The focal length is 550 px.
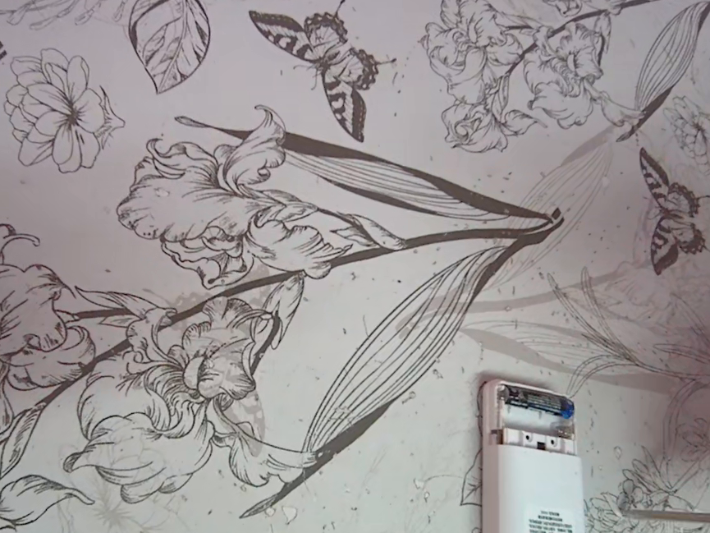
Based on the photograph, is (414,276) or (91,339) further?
(414,276)

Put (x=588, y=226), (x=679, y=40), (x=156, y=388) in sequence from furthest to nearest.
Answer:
(x=679, y=40) > (x=588, y=226) > (x=156, y=388)

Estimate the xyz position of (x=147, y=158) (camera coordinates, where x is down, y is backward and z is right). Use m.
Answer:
(-0.052, -0.283, -0.110)

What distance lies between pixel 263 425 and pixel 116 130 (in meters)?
0.160

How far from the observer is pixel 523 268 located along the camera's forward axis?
1.199 ft

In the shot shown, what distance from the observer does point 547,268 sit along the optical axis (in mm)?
374

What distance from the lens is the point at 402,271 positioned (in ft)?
1.072

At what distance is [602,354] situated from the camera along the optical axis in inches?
14.53

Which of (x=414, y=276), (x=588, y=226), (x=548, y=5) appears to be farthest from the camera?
(x=548, y=5)

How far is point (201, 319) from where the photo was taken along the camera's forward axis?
0.870 feet

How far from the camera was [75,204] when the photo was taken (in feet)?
0.845

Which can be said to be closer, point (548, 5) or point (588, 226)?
point (588, 226)

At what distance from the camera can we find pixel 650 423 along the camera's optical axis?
366 mm

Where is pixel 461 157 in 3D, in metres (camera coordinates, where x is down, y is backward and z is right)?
(-0.063, -0.375, 0.063)

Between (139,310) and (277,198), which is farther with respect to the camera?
(277,198)

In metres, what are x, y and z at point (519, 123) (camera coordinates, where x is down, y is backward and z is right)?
(-0.087, -0.408, 0.105)

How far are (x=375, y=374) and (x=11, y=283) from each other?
0.184 metres

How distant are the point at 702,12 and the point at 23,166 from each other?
0.553m

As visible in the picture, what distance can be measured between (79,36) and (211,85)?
0.073 meters

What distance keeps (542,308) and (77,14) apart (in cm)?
31.0

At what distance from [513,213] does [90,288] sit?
0.855ft

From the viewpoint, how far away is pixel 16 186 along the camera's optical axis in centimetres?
24.9

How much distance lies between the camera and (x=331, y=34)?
1.198ft
